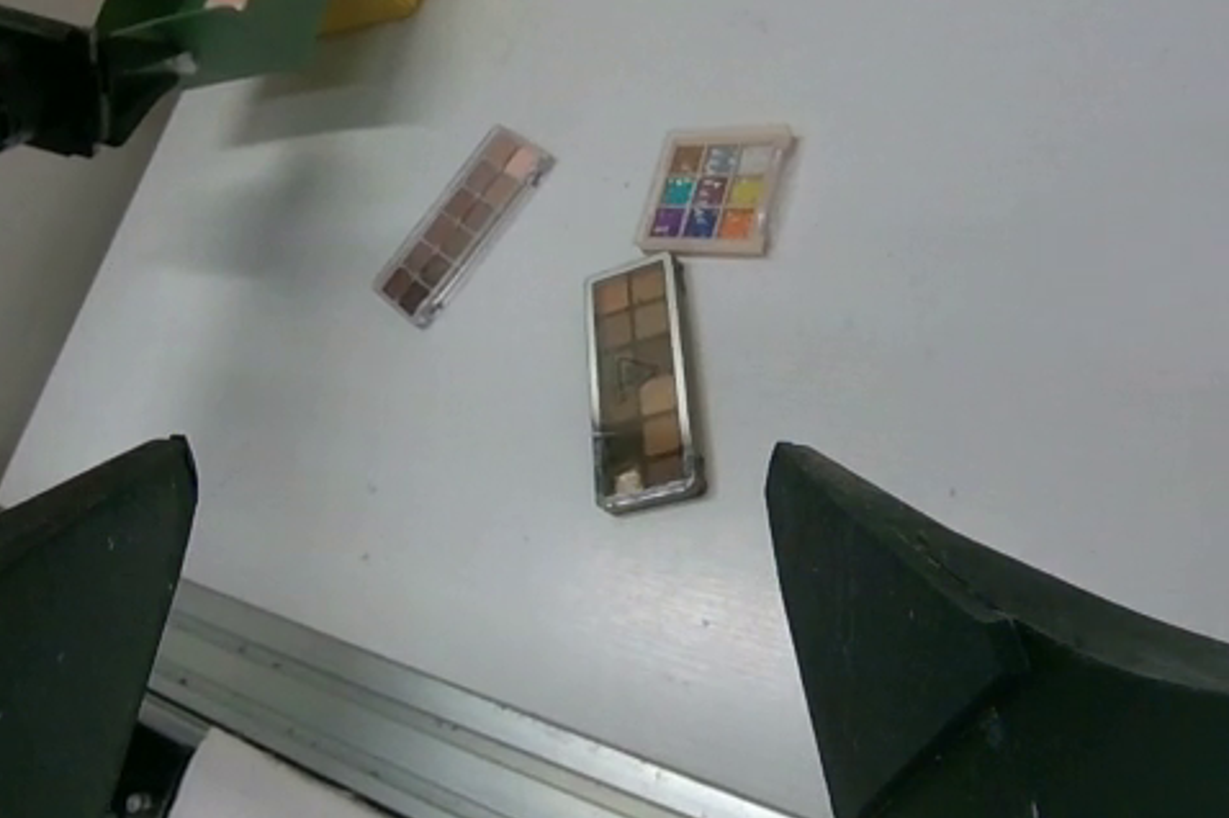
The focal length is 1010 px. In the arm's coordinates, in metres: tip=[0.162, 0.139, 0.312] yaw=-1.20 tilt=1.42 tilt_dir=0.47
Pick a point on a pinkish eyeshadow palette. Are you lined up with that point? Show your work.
Pinkish eyeshadow palette: pixel (710, 199)
Spot straight below the gripper: (962, 730)
Error right in the picture ≈ -0.068 m
Error up in the picture ≈ 0.264 m
Picture right, in the arm's axes = (cos(yaw), sin(yaw)) = (cos(-1.20), sin(-1.20)) = (0.362, -0.932)
Picture up, in the arm's axes = (-sin(yaw), cos(yaw)) = (0.932, 0.362)
Move = error right × picture right + error up × picture up = -0.068 × (0.362, -0.932) + 0.264 × (0.932, 0.362) = (0.221, 0.159) m
Target = tip + move = (0.162, 0.139) + (0.221, 0.159) = (0.383, 0.298) m
Length of the move = √(0.221² + 0.159²) = 0.272 m
Lined up (within 0.02 m)? 0.272 ≥ 0.02, so no
